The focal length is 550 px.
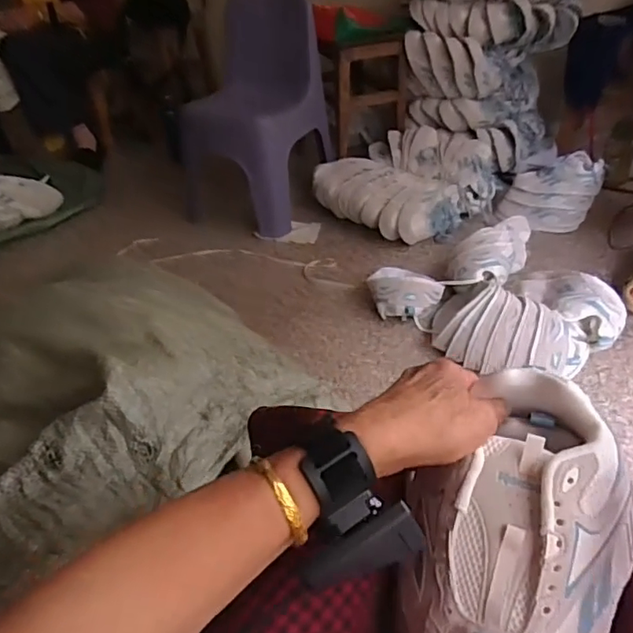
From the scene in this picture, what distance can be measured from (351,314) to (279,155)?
528 mm

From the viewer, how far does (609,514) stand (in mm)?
322

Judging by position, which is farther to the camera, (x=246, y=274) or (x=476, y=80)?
(x=476, y=80)

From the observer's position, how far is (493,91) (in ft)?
5.410

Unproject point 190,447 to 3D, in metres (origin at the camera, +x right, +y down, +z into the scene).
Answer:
(-0.155, 0.162, 0.674)

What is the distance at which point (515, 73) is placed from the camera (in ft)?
5.500

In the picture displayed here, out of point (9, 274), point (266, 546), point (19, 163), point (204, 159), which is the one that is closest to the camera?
point (266, 546)

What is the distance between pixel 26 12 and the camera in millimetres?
1866

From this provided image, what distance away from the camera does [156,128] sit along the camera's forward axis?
2244 millimetres

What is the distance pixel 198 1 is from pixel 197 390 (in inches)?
87.00

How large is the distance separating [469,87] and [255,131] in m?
0.650

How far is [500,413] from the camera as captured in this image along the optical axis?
0.385 m

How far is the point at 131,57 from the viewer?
2075 mm

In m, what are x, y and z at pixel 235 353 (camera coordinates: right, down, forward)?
(-0.123, 0.056, 0.834)

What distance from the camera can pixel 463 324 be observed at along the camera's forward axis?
1.064 metres

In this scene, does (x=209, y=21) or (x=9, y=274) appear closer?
(x=9, y=274)

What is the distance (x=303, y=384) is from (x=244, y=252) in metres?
0.735

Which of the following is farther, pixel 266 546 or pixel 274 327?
pixel 274 327

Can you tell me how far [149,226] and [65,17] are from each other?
0.863 metres

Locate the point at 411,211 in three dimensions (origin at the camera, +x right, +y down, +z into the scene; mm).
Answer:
(249, -274, 1437)

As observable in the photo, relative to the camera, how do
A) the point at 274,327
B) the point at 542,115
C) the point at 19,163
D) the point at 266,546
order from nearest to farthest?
the point at 266,546, the point at 274,327, the point at 542,115, the point at 19,163

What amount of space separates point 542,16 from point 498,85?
7.90 inches

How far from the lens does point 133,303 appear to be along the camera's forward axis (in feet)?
2.516
